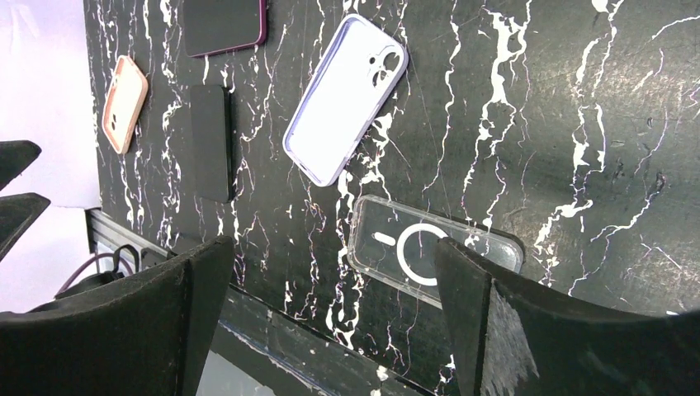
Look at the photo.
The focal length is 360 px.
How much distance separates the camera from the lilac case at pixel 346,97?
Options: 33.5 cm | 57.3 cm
33.5 cm
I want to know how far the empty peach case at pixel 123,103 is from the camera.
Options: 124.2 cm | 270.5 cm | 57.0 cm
57.0 cm
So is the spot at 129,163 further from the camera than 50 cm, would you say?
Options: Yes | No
Yes
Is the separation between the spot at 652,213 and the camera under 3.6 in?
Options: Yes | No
No
